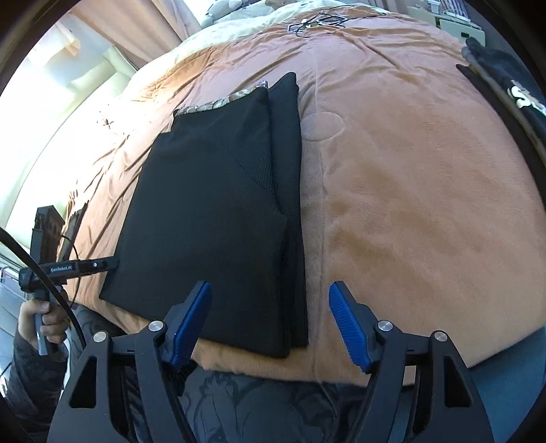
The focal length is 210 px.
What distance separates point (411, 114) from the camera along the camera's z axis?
6.89 inches

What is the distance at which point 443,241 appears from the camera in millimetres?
122

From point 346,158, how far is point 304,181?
0.045 m

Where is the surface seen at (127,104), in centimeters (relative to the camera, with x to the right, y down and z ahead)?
(-86.5, -77.7, 92.4)

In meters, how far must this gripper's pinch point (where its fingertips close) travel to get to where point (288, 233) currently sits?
0.060

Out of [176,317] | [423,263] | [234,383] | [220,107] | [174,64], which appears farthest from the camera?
[174,64]

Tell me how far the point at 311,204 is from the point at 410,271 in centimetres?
9.8

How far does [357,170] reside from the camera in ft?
0.579

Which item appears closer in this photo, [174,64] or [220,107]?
[220,107]

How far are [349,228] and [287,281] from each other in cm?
6.2

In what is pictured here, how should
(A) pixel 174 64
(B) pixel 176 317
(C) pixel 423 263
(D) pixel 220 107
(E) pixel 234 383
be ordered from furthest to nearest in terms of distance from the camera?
(A) pixel 174 64 > (D) pixel 220 107 > (E) pixel 234 383 > (C) pixel 423 263 > (B) pixel 176 317

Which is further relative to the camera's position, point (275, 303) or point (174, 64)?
point (174, 64)

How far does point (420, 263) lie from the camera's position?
12.5cm

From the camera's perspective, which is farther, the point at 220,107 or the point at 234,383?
the point at 220,107

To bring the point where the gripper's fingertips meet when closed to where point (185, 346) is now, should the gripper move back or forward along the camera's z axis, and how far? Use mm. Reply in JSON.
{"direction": "back", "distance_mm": 54}

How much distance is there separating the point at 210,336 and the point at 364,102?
0.296 m

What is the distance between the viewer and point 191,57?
0.762 meters

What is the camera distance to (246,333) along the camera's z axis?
0.154m

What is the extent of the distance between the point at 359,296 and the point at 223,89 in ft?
1.779

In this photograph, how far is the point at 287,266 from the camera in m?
0.165

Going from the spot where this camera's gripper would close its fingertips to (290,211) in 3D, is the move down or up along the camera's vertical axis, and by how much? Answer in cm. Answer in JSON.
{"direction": "up", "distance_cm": 5.6}

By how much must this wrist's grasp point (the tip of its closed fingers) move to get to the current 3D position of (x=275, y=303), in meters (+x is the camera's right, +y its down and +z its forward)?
(0.001, 0.014, 0.024)

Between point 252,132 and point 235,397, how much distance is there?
305mm

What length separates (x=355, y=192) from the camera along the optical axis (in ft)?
0.557

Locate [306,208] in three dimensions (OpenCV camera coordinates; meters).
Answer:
(0.029, -0.022, 0.186)

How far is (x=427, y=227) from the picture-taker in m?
0.131

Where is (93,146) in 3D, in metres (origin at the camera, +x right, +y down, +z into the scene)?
(-0.911, -0.445, 0.770)
